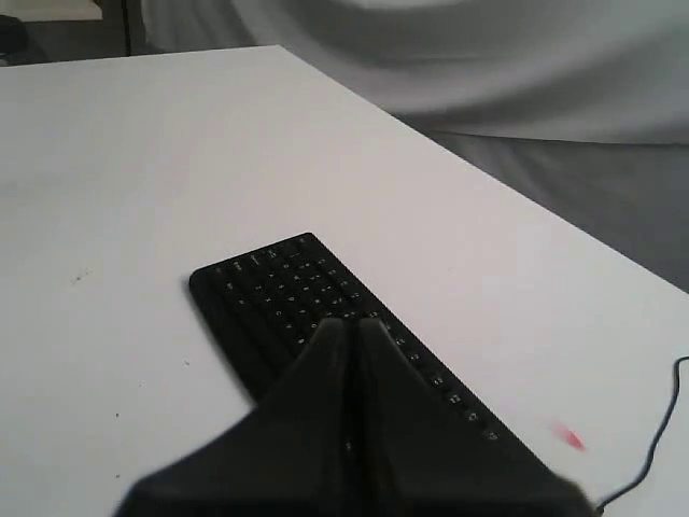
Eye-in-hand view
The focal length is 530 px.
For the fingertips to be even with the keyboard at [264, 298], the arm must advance 0.331 metres.
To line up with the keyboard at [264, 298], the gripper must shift left.
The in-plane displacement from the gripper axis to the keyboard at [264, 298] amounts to 0.070 metres left and 0.147 metres down.
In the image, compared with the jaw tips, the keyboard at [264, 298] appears higher.
